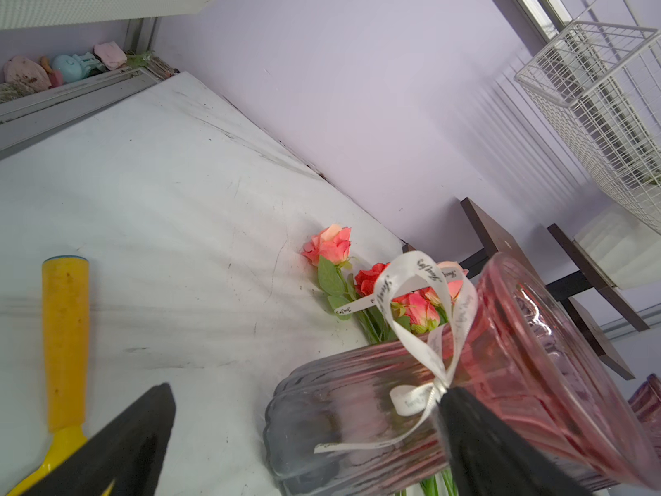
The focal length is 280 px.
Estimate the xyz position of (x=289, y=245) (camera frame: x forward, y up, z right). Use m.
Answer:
(0.391, 0.003, -0.060)

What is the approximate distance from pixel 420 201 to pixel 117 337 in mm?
543

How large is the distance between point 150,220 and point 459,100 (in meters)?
0.491

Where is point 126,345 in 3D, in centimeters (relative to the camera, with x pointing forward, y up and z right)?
(20.2, -7.0, -15.7)

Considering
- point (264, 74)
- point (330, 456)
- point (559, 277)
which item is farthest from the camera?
point (559, 277)

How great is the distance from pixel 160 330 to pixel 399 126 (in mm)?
472

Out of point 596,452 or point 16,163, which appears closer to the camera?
point 596,452

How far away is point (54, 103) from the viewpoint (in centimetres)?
28.2

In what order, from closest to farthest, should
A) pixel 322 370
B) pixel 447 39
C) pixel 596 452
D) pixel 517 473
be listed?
pixel 517 473 → pixel 596 452 → pixel 322 370 → pixel 447 39

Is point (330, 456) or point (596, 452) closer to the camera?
point (596, 452)

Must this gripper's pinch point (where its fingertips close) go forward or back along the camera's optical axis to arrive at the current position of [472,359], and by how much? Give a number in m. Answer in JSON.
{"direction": "forward", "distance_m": 0.038}

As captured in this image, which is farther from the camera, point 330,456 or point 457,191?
point 457,191

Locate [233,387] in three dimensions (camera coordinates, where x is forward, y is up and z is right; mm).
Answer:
(239, -114, -85)

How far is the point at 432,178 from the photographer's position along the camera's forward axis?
1.836 feet

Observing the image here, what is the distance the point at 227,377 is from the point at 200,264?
0.109m

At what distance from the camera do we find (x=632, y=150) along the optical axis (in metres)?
0.485

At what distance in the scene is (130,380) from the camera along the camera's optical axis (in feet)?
0.634

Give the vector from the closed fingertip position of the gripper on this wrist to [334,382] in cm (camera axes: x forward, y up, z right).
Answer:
(10.2, -3.9, 0.9)

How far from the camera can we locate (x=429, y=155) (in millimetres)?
533

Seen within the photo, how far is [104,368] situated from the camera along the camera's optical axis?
0.187 m

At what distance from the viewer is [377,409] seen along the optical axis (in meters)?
0.167

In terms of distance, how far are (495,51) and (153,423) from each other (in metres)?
0.572

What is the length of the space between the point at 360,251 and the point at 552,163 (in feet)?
1.233

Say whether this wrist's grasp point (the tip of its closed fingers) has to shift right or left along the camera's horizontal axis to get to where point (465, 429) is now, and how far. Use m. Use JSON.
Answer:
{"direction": "right", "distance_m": 0.049}

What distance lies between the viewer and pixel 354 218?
0.566m

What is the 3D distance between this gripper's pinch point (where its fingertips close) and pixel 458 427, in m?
0.049

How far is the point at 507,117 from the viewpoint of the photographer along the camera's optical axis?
1.604 ft
